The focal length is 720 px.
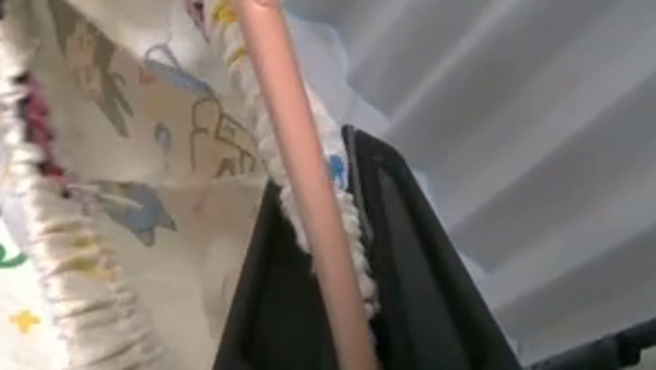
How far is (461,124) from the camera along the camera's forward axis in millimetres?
1454

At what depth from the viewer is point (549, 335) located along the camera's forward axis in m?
1.389

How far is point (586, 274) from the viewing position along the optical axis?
4.102 ft

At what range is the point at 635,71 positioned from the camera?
113.4 centimetres

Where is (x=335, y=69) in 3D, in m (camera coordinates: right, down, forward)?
(0.013, -0.269, 1.649)

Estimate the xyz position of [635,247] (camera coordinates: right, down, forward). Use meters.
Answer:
(0.489, 0.100, 1.180)

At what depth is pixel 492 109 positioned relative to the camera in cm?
139.2

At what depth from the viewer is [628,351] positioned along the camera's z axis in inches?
24.45

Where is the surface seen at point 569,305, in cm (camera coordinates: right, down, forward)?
(43.0, 21.5, 131.9)

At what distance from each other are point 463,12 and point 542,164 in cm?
32.7

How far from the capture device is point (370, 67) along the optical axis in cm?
158.7

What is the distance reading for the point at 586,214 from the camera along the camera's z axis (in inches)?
50.39

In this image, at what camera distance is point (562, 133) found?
1.258 m
